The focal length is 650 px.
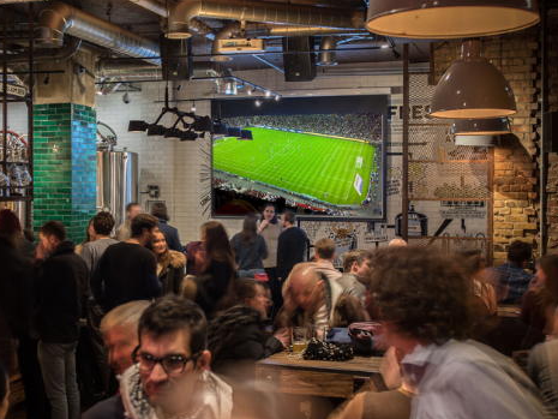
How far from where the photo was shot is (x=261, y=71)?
11744mm

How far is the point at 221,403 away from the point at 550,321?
8.82 ft

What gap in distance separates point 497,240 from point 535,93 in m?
1.68

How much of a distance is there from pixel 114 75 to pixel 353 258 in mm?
6354

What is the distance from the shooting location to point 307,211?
12.0 m

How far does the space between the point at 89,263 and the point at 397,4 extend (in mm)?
4079

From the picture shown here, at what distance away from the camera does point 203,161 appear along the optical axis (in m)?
12.2

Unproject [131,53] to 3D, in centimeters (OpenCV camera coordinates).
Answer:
(-194, -206, 834)

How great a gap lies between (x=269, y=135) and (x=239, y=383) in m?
9.68

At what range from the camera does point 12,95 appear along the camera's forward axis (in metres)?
6.44

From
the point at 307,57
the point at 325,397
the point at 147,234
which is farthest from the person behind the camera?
the point at 307,57

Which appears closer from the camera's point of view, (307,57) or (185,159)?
(307,57)

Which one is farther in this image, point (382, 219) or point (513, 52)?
point (382, 219)

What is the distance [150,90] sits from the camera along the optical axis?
39.4 feet

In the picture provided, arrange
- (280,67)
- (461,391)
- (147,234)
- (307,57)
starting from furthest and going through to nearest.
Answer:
(280,67), (307,57), (147,234), (461,391)

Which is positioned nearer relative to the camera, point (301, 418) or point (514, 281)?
point (301, 418)

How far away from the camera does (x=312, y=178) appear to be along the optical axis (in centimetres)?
1226

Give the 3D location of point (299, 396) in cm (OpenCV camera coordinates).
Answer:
(12, 114, 399)

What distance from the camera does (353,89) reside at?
11.5 m

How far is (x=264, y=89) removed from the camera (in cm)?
1078

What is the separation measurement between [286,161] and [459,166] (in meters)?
5.23

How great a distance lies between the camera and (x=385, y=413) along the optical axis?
240cm

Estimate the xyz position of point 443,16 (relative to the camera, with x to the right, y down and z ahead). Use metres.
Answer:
(0.52, -0.61, 2.10)
